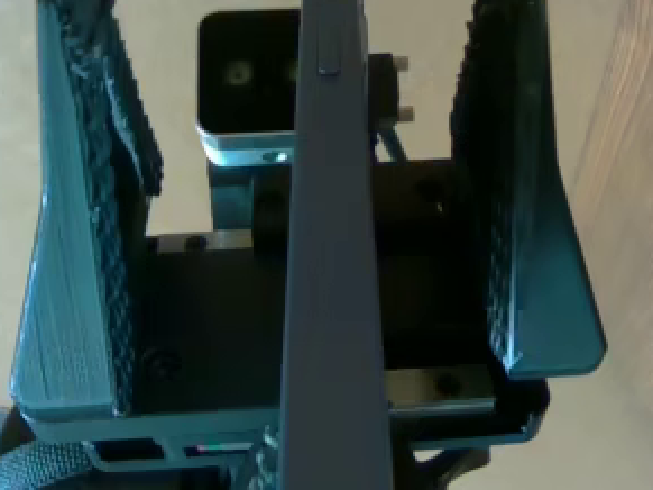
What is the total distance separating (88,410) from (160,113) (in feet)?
1.306

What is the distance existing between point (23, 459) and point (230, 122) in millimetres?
112

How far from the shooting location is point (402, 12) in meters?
0.495

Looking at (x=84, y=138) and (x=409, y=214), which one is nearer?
(x=84, y=138)

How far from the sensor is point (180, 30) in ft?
1.462

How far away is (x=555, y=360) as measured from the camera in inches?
5.39

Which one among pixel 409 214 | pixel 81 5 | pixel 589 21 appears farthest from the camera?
pixel 589 21

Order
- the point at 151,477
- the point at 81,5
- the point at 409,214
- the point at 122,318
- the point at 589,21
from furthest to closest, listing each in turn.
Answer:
the point at 589,21 > the point at 151,477 > the point at 409,214 > the point at 122,318 > the point at 81,5

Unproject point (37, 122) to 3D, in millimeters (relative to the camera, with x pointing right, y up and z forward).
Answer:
(-187, 80, 476)

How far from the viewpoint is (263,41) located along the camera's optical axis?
0.686 feet

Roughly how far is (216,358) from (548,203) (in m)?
0.071

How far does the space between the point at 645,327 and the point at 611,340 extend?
0.140 metres

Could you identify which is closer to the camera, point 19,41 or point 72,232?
point 72,232

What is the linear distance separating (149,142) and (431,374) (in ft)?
0.264

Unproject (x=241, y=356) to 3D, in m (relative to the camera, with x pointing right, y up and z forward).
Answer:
(-0.017, -0.022, 0.147)

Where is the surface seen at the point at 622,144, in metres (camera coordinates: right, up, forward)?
(0.274, 0.092, 0.657)

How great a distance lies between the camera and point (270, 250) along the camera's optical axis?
163 millimetres

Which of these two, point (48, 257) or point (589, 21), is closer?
point (48, 257)

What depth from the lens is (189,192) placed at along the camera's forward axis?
1.933 feet

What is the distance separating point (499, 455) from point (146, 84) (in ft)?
2.210

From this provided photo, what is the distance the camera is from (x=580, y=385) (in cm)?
92.8

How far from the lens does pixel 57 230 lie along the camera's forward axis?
0.396ft

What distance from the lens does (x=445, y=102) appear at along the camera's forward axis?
0.608 meters
